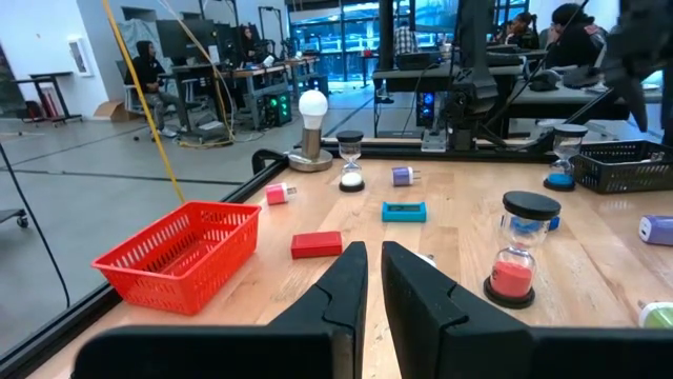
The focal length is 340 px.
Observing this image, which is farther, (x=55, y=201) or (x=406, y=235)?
(x=55, y=201)

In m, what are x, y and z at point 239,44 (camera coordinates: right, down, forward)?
(-1.055, -1.568, 3.574)

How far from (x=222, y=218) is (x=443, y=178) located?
38.4cm

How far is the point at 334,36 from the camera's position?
413.6 cm

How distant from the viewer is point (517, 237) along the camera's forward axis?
302 mm

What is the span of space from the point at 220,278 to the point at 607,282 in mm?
396

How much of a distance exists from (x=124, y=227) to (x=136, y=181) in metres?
0.94

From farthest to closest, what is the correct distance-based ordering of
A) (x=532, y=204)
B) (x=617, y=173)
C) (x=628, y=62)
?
(x=617, y=173)
(x=628, y=62)
(x=532, y=204)

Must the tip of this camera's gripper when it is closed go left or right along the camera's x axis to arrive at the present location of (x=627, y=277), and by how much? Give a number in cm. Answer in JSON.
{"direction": "right", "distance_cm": 28.1}

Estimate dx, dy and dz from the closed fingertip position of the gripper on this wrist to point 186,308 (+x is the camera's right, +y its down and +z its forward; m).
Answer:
(-0.157, 0.092, 0.216)

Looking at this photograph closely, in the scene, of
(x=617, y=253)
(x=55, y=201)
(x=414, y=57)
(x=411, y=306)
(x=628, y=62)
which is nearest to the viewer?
(x=411, y=306)

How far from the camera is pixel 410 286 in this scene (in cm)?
7.5

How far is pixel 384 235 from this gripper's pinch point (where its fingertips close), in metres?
0.35

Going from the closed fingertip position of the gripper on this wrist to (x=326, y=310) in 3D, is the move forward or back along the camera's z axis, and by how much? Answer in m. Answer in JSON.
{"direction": "back", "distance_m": 0.046}

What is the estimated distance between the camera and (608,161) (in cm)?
58.8

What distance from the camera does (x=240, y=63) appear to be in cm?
364.5

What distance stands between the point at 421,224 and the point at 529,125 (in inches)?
27.65

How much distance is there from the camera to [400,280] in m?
0.08

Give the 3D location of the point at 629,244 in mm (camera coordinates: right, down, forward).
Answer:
(336, 59, 391)

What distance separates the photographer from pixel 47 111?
5.25 m

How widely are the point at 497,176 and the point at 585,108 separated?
0.19 meters

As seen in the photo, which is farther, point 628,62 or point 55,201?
point 55,201

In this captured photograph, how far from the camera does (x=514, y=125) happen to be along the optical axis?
97.4cm

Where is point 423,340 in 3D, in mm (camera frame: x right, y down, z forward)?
(17, 30, 68)

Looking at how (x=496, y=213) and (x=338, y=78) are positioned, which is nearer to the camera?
(x=496, y=213)

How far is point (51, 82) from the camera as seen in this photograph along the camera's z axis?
16.825 ft

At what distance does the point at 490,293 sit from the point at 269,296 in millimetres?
219
